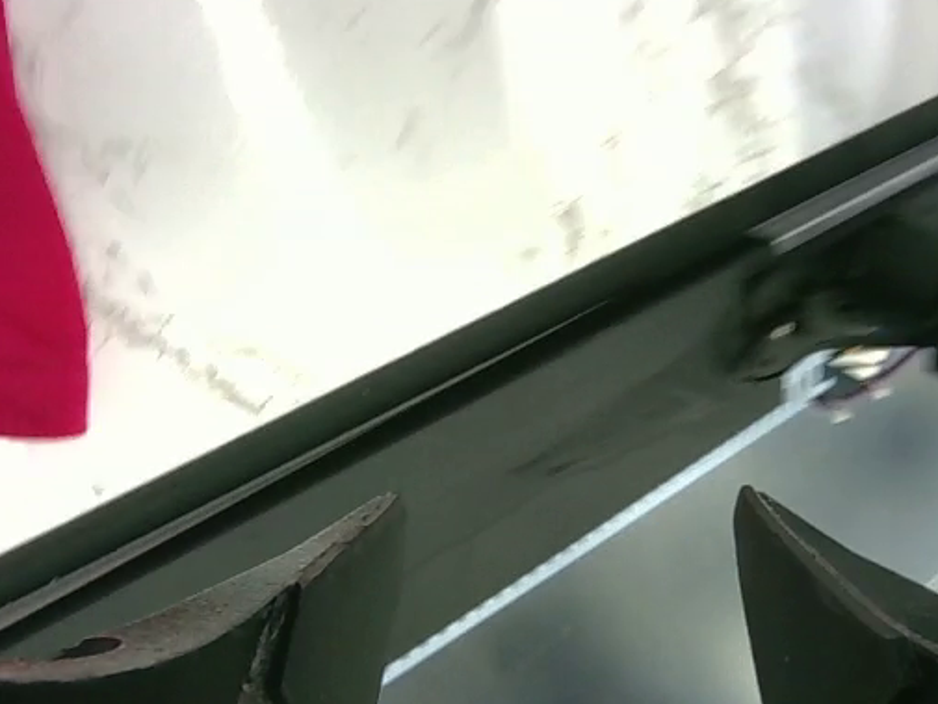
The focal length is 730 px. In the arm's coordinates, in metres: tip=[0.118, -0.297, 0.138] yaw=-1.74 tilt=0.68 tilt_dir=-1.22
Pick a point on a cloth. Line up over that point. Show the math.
Cloth: at (28, 329)
Going straight down, the gripper lands at: (323, 286)
Error right in the image ≈ -0.085 m
Error up in the image ≈ 0.010 m (measured parallel to the ground, though from here the point appears below the landing spot)
Image right, in the arm's axes = (cos(yaw), sin(yaw)) = (cos(-1.74), sin(-1.74)) = (-0.168, -0.986)
Image up, in the arm's axes = (-sin(yaw), cos(yaw)) = (0.986, -0.168)
Move = error right × image right + error up × image up = -0.085 × (-0.168, -0.986) + 0.010 × (0.986, -0.168) = (0.024, 0.082) m
Target = tip + move = (0.118, -0.297) + (0.024, 0.082) = (0.142, -0.215) m
Distance to move = √(0.024² + 0.082²) = 0.085 m
Lined up already (within 0.02 m)? 0.085 ≥ 0.02, so no
